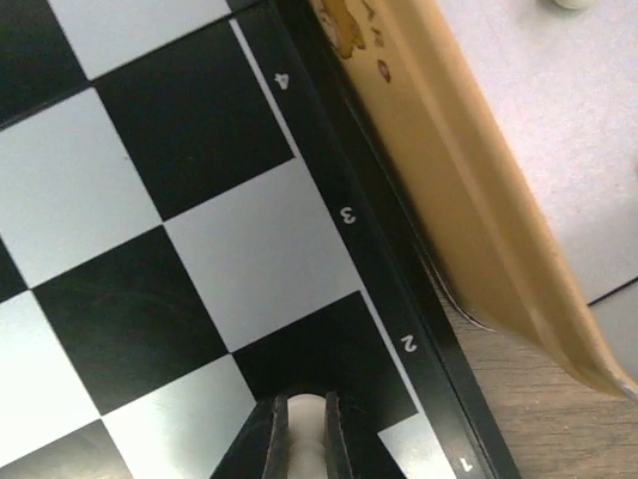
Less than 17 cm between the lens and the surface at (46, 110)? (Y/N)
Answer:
Y
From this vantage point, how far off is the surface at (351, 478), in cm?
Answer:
The depth is 6.4 cm.
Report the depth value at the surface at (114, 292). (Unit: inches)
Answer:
3.8 in or so.
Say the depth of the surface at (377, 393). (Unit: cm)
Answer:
Close to 10.4 cm.
